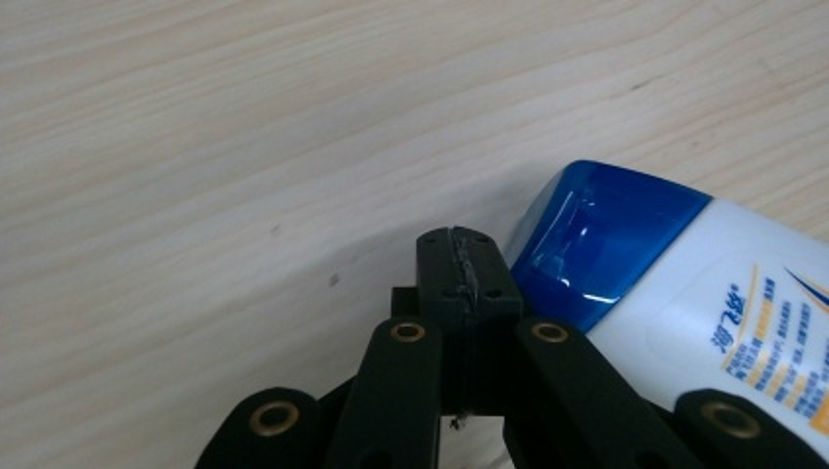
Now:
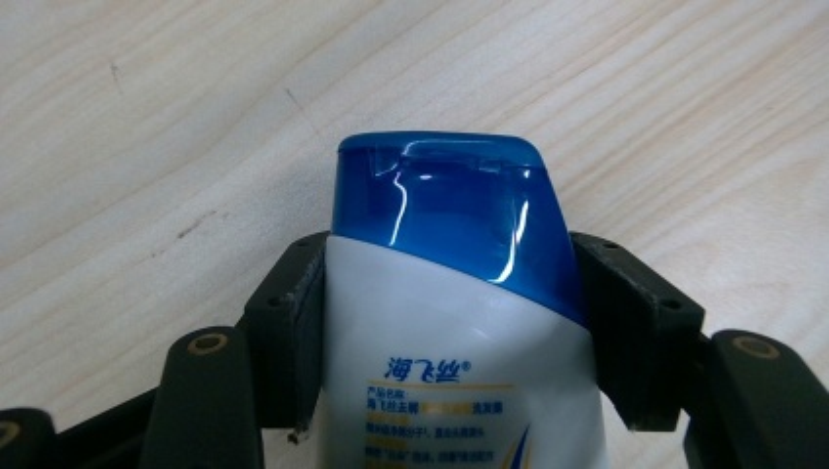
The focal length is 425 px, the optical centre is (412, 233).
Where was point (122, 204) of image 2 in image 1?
[585, 56]
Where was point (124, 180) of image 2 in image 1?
[586, 40]
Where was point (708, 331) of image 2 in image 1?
out of view
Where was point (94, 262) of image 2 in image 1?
[562, 93]
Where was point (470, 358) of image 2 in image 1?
moved
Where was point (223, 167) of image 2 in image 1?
[667, 46]
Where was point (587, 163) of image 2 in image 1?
out of view
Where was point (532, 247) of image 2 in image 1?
moved
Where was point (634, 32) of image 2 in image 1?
out of view
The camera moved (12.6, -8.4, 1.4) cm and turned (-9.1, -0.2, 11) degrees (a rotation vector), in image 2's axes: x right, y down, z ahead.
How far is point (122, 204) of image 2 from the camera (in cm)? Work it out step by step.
Same point in image 1: (585, 56)
Lens distortion: small
With the camera's turn undone = (585, 56) rotated by (9.1, 0.2, -11) degrees = (555, -64)
Parallax in x = 555 - 122 = 433 px
Pixels from centre = 555 - 412 = 143 px
Depth = (focal length * move right - pixels from centre * move ahead) / parallax = (425 * 12.6 - 143 * 1.4) / 433 = (5355 - 200.2) / 433 = 5154.8 / 433 = 11.9 cm
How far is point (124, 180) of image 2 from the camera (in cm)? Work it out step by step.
Same point in image 1: (586, 40)
Lens distortion: small
With the camera's turn undone = (586, 40) rotated by (9.1, 0.2, -11) degrees = (554, -83)
Parallax in x = 554 - 124 = 430 px
Pixels from centre = 554 - 412 = 142 px
Depth = (focal length * move right - pixels from centre * move ahead) / parallax = (425 * 12.6 - 142 * 1.4) / 430 = (5355 - 198.8) / 430 = 5156.2 / 430 = 12.0 cm
